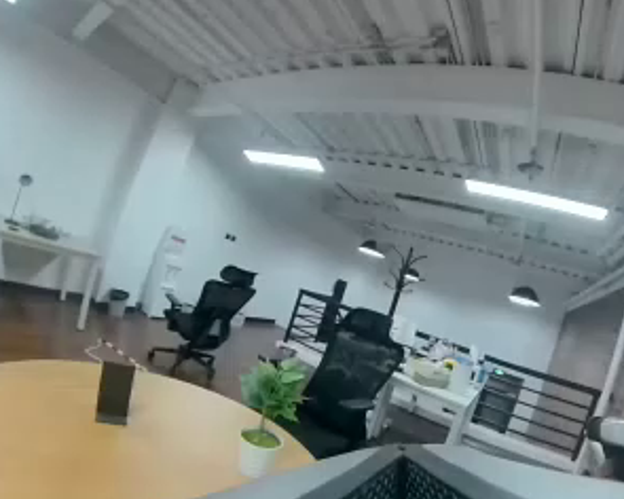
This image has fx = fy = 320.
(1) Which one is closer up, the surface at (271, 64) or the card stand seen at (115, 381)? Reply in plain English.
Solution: The nearer one is the card stand seen at (115, 381).
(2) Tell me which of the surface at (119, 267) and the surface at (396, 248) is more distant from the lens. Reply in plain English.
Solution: The surface at (396, 248) is deeper.
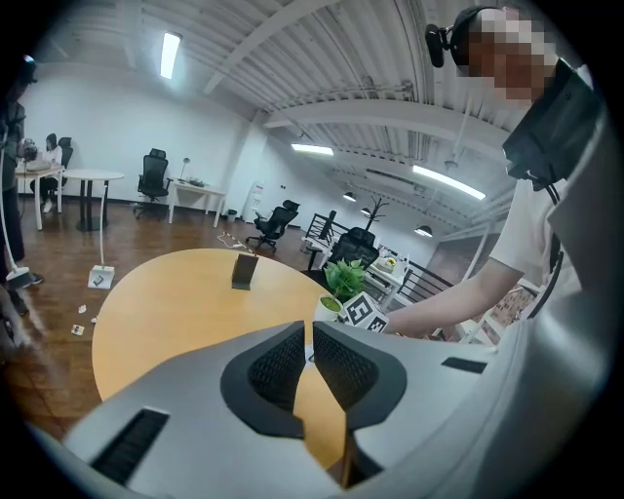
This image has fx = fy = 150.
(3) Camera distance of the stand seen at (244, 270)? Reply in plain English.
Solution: I'd say 0.59m.
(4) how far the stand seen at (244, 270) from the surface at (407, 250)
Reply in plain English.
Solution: Roughly 5.70m.
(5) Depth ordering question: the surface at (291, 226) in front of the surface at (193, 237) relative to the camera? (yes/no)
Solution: no
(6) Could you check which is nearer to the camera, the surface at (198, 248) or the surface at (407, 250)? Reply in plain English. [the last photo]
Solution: Closer: the surface at (198, 248)
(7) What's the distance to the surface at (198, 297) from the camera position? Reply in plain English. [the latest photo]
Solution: Estimated at 0.45m.
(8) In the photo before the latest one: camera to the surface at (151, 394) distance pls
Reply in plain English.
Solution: Looks like 0.96m.
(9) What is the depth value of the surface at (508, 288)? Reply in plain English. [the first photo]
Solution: Maybe 4.71m.
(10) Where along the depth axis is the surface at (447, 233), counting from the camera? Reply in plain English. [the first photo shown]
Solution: 4.98m or so.
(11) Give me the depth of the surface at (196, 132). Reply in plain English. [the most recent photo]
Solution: Approximately 2.23m.
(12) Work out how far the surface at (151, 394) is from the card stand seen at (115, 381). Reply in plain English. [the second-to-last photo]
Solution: Just about 0.24m.
